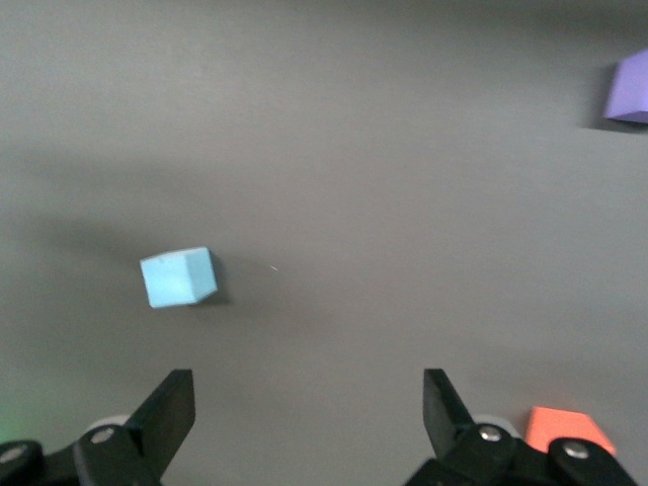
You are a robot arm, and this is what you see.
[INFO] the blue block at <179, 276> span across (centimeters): 8.4
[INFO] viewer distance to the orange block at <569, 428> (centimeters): 46.2
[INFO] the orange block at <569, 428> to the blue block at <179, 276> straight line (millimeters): 498
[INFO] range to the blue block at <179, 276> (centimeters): 46.5
